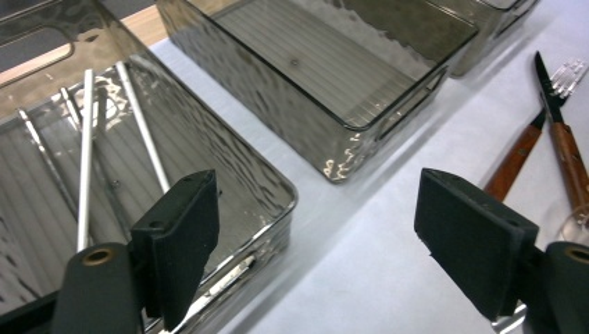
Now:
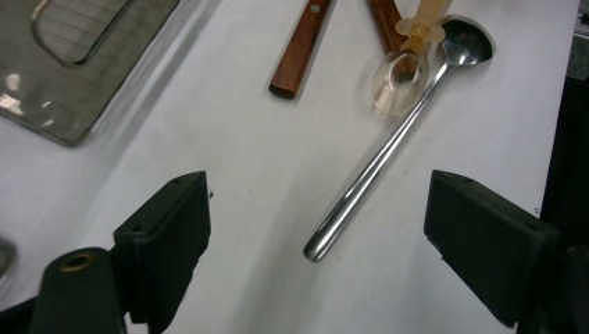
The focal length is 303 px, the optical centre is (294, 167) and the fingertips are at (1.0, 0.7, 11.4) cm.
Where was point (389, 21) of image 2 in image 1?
[581, 180]
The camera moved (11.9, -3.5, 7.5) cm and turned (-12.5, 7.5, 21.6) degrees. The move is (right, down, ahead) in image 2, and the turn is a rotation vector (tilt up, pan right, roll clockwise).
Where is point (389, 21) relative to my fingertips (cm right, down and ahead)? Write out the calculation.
In image 1: (581, 180)
Lens distortion: small
With the camera's turn undone = (581, 180) rotated by (12.5, -7.5, -21.6) degrees = (500, 22)
Parallax in x = 500 − 389 = 111 px
Pixels from centre = 500 − 294 = 206 px
Depth = (focal length × move right − pixels from centre × move ahead) ÷ parallax = (303 × 11.9 − 206 × 7.5) ÷ 111 = (3605.7 − 1545) ÷ 111 = 2060.7 ÷ 111 = 18.6 cm
Right of the camera = (x − centre x) × depth ÷ focal length = (389 − 294) × 18.6 ÷ 303 = 5.8 cm
Down from the camera = (y − centre y) × depth ÷ focal length = (21 − 167) × 18.6 ÷ 303 = -9.0 cm
Offset = (right, down, depth) − fingertips = (5.8, -9.0, 18.6) − (1.0, 0.7, 11.4) = (4.8, -9.7, 7.2) cm
Between the fingers? no
